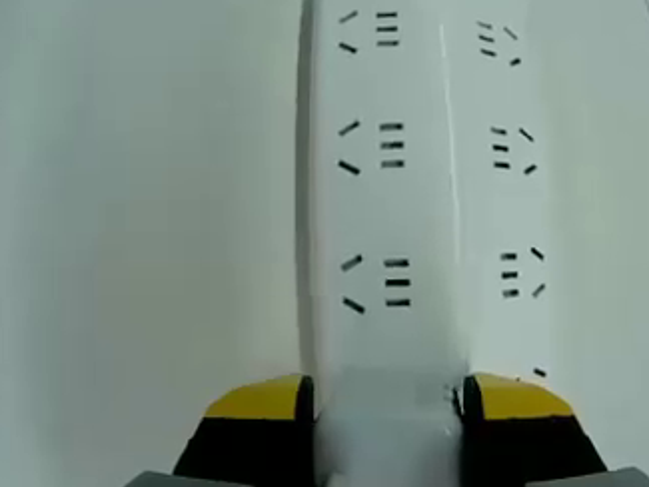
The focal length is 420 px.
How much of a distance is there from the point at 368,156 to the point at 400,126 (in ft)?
0.049

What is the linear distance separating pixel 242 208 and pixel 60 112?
4.02 inches

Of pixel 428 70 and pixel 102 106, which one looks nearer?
pixel 428 70

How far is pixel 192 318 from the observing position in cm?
16.0

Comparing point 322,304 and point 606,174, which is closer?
point 322,304

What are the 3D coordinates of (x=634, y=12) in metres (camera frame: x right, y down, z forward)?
(0.185, -0.138, 0.177)

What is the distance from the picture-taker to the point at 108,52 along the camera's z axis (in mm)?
164

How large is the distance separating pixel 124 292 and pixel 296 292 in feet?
0.235

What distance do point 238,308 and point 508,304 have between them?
99 millimetres

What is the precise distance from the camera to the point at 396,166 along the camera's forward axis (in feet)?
0.445

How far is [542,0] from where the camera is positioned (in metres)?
0.174

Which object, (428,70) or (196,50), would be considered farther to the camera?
(196,50)

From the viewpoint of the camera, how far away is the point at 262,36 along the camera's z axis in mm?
167

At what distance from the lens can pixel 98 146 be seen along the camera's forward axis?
162 millimetres

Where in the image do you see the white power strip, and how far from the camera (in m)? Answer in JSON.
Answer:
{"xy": [414, 200], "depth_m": 0.134}

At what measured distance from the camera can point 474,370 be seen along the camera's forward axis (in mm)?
132

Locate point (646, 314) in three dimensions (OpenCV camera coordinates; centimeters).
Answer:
(15.9, 4.1, 16.7)

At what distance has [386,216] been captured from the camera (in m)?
0.135
